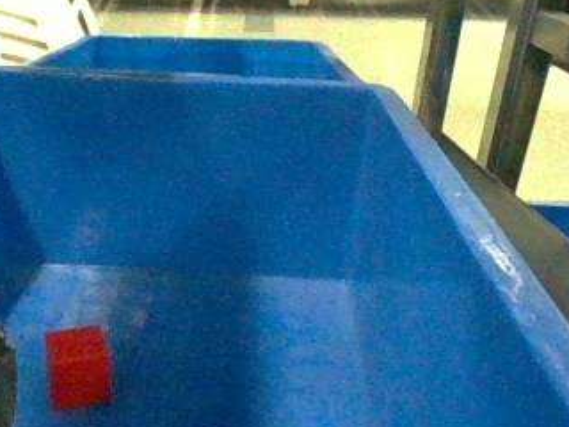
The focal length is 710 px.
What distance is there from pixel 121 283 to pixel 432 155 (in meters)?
0.296

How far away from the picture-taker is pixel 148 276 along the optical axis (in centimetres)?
59.5

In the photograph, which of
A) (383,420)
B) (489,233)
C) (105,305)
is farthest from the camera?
(105,305)

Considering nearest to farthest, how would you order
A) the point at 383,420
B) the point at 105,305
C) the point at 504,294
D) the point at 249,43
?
the point at 504,294 → the point at 383,420 → the point at 105,305 → the point at 249,43

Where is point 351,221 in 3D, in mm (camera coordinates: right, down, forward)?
(54, 7, 586)

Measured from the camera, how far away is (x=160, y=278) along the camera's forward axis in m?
0.594

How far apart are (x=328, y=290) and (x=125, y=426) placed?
0.722 feet

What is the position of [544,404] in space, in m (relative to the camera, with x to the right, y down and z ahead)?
(0.075, 0.055, 0.212)

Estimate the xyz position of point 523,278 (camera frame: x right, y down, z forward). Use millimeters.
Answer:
(85, 23, 260)

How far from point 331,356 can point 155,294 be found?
154mm

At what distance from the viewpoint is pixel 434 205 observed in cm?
34.6

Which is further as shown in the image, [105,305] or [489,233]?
[105,305]

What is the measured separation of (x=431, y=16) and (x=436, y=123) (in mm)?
141

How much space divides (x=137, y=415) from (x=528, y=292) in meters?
0.272

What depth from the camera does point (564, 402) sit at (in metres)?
0.200

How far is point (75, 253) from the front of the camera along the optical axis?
600mm

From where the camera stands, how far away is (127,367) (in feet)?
1.571

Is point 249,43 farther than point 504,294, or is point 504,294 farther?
point 249,43

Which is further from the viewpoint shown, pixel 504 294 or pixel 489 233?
pixel 489 233

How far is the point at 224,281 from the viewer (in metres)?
0.594

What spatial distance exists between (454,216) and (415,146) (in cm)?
10.7

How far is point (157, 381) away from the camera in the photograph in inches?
18.47

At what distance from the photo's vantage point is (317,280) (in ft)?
1.984
